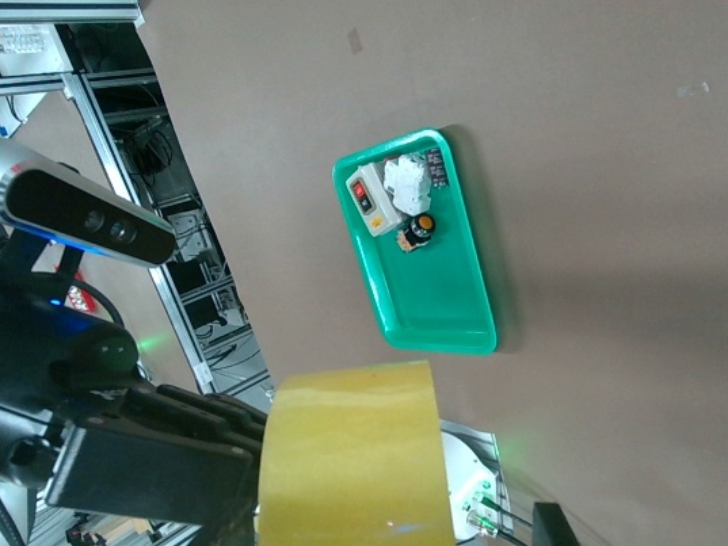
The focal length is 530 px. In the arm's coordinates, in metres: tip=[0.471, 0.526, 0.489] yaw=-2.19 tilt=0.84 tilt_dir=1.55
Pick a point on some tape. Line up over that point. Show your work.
Tape: at (362, 522)
Spot straight below the gripper: (397, 518)
Error right in the picture ~ 0.009 m (as if seen from straight overhead; perspective puts the point's pixel left of the landing spot)
Error up in the picture ~ 0.024 m
Picture right, in the arm's axes = (cos(yaw), sin(yaw)) = (cos(-2.19), sin(-2.19)) = (-0.580, -0.814)
Picture up, in the arm's axes = (-sin(yaw), cos(yaw)) = (0.814, -0.580)
Move = error right * picture right + error up * picture up = 0.009 * (-0.580, -0.814) + 0.024 * (0.814, -0.580) = (0.014, -0.021) m
Goal = tip + move = (0.471, 0.526) + (0.014, -0.021) = (0.485, 0.505) m
Length of the move = sqrt(0.014**2 + (-0.021)**2) = 0.025 m
Lined up to begin with (within 0.02 m)? 0.025 >= 0.02, so no
